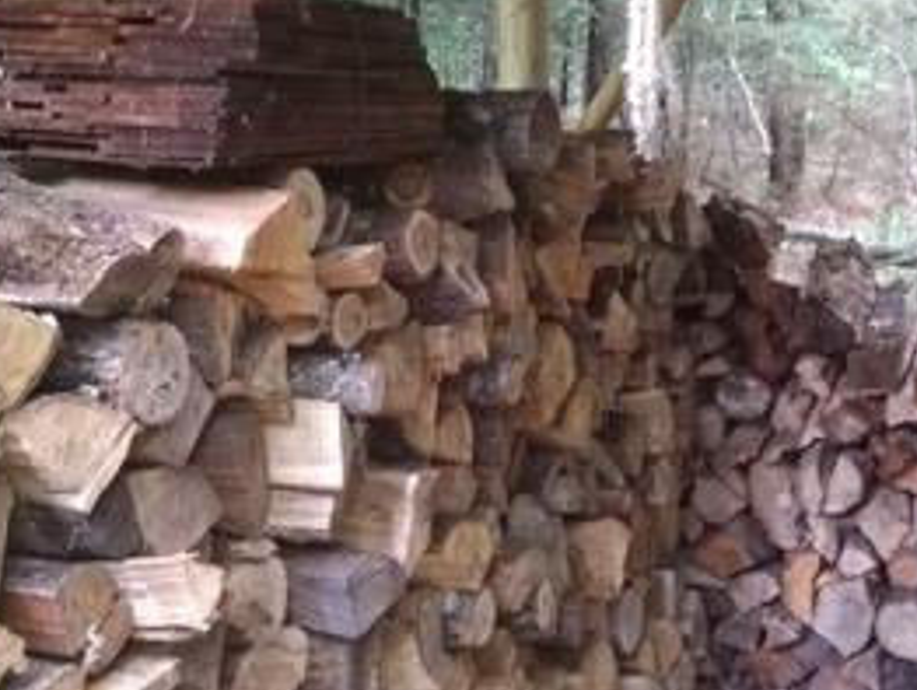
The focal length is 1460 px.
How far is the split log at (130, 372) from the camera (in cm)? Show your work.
Opposite edges: (66, 336), (191, 388)
True size ≈ 17.3 cm
Apparent size = √((191 − 66)² + (388 − 336)²) = 135 px
Depth = focal length × true size ÷ apparent size = 1460 × 17.3 ÷ 135 = 187.1 cm
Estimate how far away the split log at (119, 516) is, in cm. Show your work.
Opposite edges: (11, 526), (220, 505)
True size ≈ 27.4 cm
Apparent size = √((220 − 11)² + (526 − 505)²) = 210 px
Depth = focal length × true size ÷ apparent size = 1460 × 27.4 ÷ 210 = 190.5 cm
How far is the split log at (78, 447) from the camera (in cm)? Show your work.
Opposite edges: (0, 431), (139, 431)
True size ≈ 17.2 cm
Apparent size = 139 − 0 = 139 px
Depth = focal length × true size ÷ apparent size = 1460 × 17.2 ÷ 139 = 180.7 cm
